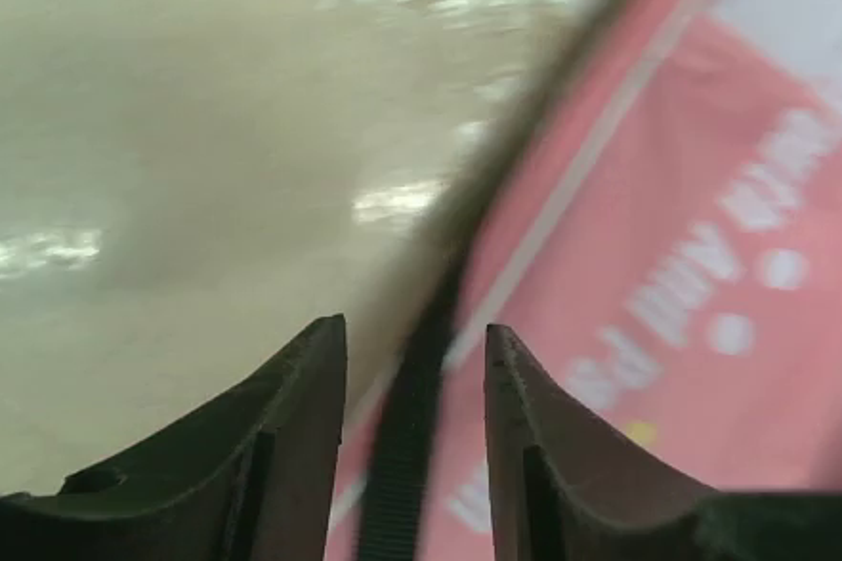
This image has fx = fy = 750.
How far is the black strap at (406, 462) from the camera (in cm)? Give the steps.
Actual size ~ 1.8 cm
Edge pixels: (370, 457), (429, 466)
Apparent size = sqrt((429 - 370)**2 + (466 - 457)**2) = 60 px
Depth = focal length * actual size / apparent size = 750 * 1.8 / 60 = 22.5 cm
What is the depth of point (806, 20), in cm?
22.1
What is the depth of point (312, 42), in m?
0.211
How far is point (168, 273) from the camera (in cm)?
21.5
